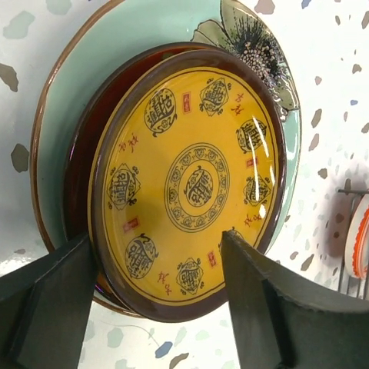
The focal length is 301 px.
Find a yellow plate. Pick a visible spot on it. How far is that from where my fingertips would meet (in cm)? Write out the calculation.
Where the fingertips would meet: pixel (160, 236), depth ≈ 14.8 cm
Yellow plate: pixel (192, 184), depth ≈ 17.5 cm
Ahead = object depth - fingertip depth = 17.5 - 14.8 = 2.7 cm
Right of the fingertips ≈ 1.7 cm
Down from the fingertips ≈ -2.6 cm
Distance = sqrt(ahead^2 + right^2 + down^2) = sqrt(2.7^2 + 1.7^2 + (-2.6)^2) = 4.1 cm
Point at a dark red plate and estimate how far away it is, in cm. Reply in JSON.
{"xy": [84, 154], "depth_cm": 12.7}
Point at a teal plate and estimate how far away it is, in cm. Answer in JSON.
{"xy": [96, 54], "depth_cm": 13.7}
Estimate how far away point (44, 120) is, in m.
0.128
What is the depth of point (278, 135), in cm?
19.9
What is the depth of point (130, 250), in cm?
15.0
